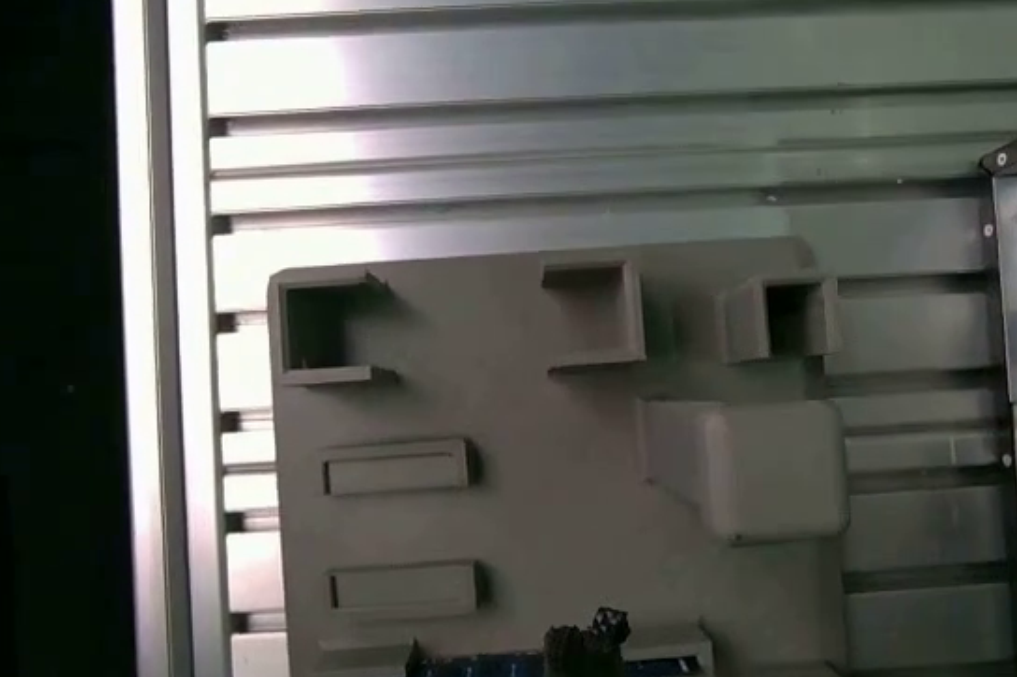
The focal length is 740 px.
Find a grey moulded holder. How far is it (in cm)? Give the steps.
Position in the image: (316, 303)
Endpoints: (328, 268), (335, 383)
Apparent size = √((335 - 328)² + (383 - 268)²) = 115 px
True size ≈ 4.0 cm
Distance = focal length × true size / apparent size = 740 × 4.0 / 115 = 25.7 cm
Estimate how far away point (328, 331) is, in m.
0.288
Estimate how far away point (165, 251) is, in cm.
29.5
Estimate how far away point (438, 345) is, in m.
0.288
